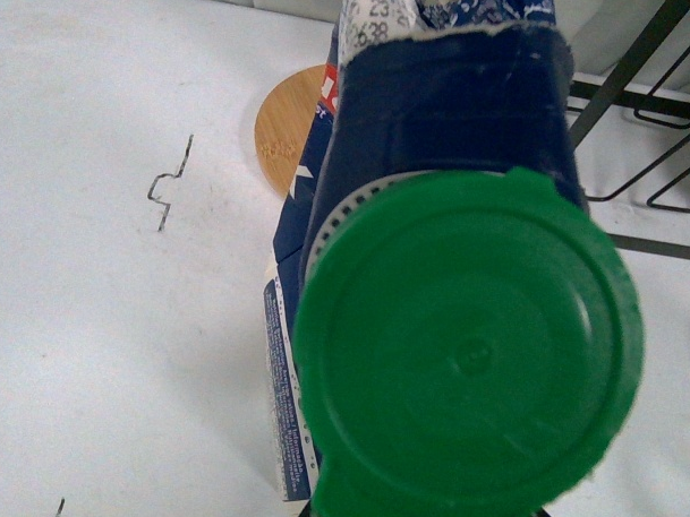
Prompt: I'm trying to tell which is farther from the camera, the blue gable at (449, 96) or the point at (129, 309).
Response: The point at (129, 309).

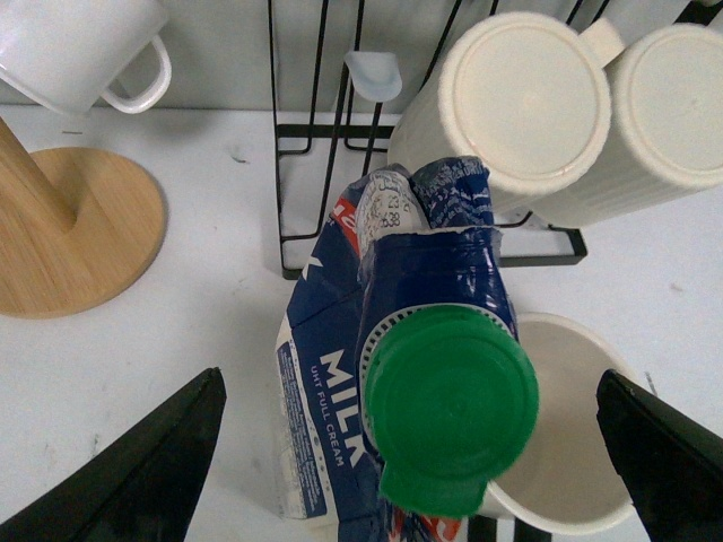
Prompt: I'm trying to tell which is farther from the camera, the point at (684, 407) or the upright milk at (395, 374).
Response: The point at (684, 407).

